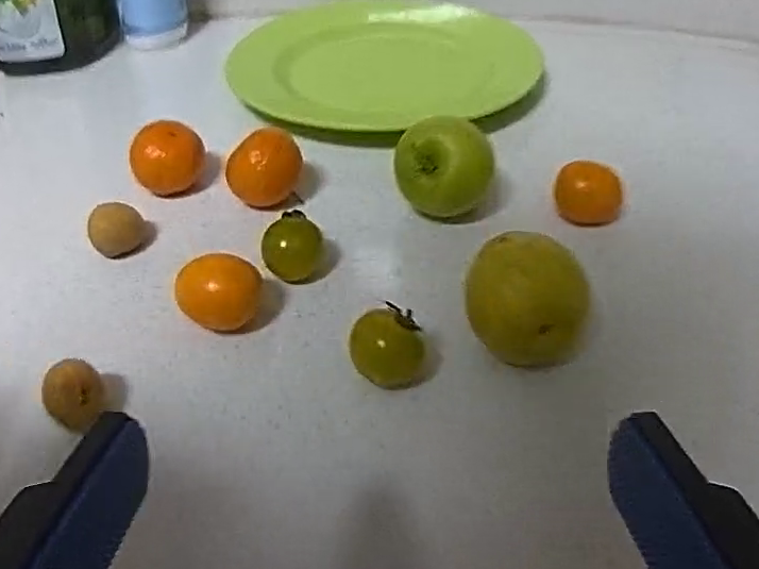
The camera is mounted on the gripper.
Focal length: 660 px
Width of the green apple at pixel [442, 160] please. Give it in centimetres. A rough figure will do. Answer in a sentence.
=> The physical width of the green apple at pixel [442, 160] comes out to 5 cm.
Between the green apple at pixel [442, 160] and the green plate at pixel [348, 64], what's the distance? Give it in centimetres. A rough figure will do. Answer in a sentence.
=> distance from the green apple at pixel [442, 160] to the green plate at pixel [348, 64] is roughly 19 cm
